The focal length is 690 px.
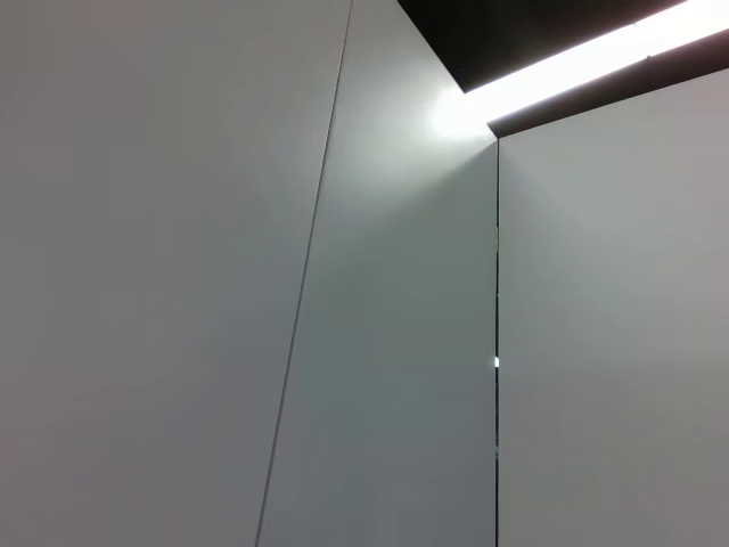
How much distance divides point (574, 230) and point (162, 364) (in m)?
0.707

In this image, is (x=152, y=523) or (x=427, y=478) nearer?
(x=152, y=523)

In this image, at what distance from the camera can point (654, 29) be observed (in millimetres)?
2450

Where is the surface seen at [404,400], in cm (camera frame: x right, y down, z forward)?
(5.3, 13.7, 76.3)

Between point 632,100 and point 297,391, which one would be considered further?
point 632,100

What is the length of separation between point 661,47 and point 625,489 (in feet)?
7.000

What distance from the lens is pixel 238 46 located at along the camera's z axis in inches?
24.54

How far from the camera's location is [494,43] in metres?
2.848

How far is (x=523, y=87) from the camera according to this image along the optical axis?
270.3cm

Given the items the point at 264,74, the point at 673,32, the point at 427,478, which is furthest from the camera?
the point at 673,32

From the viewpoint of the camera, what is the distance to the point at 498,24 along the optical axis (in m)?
2.768

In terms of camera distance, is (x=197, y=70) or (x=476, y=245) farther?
(x=476, y=245)

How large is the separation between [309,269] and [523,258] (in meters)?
0.504

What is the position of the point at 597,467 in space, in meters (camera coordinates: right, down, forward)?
(0.291, 0.232, 0.847)

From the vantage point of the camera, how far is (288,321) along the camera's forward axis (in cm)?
61.4

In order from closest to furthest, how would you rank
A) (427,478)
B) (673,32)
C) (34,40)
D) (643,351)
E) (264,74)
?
(34,40), (264,74), (427,478), (643,351), (673,32)

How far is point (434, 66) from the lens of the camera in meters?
1.010

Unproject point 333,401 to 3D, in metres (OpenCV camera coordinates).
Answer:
(-0.022, 0.117, 0.647)

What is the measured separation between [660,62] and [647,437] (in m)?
2.175

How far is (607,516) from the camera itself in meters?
0.815

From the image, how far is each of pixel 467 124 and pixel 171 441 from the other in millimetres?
762

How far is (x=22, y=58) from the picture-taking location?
0.440m
